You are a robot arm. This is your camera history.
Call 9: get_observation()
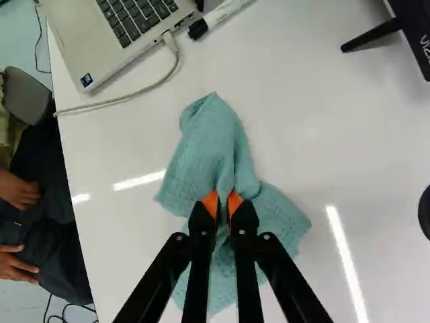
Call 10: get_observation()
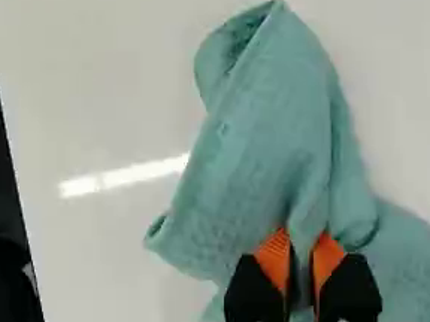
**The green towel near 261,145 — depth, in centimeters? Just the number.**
17.8

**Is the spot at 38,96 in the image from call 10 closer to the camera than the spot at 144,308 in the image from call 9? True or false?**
false

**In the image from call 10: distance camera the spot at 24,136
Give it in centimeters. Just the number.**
26.4

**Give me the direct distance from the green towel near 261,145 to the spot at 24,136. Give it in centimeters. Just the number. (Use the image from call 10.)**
16.6

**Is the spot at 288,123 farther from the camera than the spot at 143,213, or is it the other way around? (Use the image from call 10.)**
spot at 143,213

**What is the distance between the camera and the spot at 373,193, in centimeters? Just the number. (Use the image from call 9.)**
19.2

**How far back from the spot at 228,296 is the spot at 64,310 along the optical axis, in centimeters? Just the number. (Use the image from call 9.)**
92.2

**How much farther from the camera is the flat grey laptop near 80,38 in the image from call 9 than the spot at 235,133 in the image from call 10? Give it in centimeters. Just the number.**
6.4

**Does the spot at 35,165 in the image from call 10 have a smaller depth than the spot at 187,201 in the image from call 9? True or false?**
false

